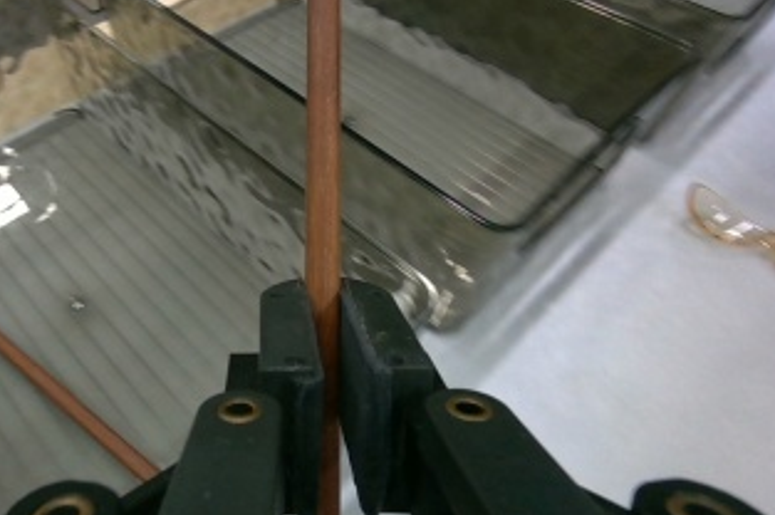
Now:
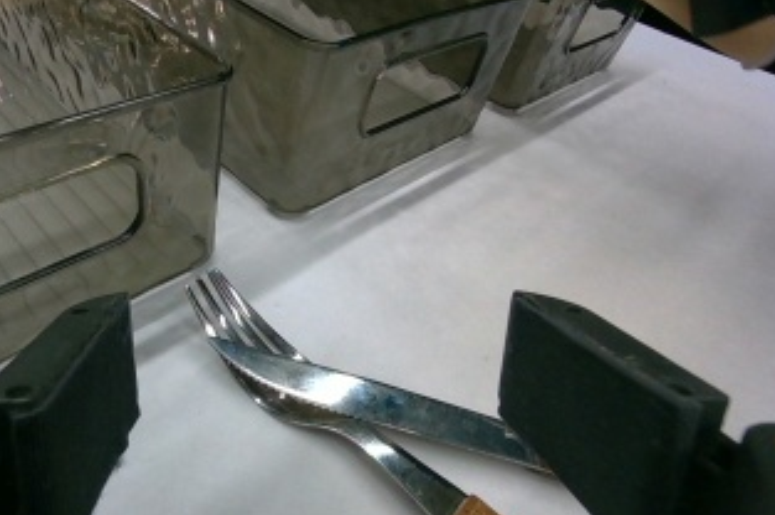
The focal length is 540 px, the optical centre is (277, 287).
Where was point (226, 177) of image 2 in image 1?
hidden
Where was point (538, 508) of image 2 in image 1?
out of view
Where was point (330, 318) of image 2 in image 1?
hidden
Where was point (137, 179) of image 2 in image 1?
hidden
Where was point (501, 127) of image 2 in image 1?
[636, 167]
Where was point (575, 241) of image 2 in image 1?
[734, 317]
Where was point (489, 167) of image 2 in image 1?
[630, 227]
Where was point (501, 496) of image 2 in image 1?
out of view
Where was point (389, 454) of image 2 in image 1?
out of view
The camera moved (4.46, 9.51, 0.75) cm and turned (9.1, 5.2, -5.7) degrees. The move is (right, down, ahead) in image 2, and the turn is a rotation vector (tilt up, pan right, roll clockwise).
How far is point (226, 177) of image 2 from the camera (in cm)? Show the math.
Match in image 1: hidden, so can't triangulate
Depth by eye ≈ 24.8 cm
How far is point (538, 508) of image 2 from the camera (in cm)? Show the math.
Match in image 1: out of view, so can't triangulate
Depth by eye ≈ 15.8 cm
